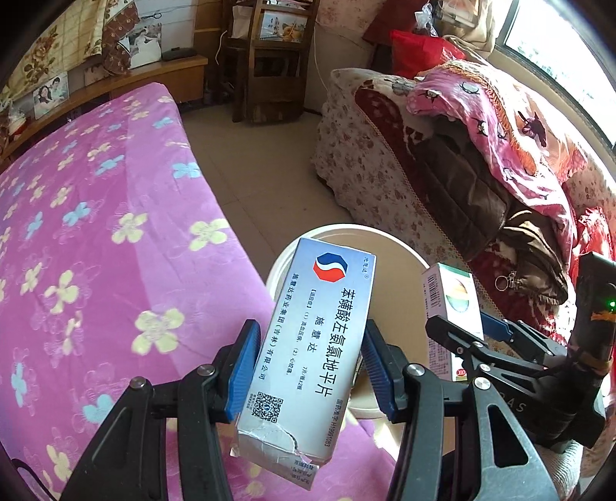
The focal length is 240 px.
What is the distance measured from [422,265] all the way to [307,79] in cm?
136.4

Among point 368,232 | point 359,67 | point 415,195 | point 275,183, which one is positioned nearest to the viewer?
point 368,232

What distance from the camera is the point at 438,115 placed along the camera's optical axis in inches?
15.05

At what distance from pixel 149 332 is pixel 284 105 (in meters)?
1.378

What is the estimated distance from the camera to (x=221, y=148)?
0.978 meters

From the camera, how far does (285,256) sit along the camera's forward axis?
293 millimetres

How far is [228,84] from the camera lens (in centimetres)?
112.5

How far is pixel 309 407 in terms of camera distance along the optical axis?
8.8 cm

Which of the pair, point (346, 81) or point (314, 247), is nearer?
point (314, 247)

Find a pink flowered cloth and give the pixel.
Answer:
(96, 239)

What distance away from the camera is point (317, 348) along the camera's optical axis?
10.2 cm

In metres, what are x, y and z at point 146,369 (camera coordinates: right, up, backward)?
(-0.108, -0.070, -0.120)

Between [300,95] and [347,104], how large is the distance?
2.391ft

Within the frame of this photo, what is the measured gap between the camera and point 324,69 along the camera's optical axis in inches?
41.84

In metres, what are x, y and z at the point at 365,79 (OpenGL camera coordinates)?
(0.164, 0.526, -0.503)

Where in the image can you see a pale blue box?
[308,347]

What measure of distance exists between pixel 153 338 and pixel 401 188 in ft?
2.033

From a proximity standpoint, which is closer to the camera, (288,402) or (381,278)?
(288,402)

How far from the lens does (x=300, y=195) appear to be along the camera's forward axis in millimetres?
893
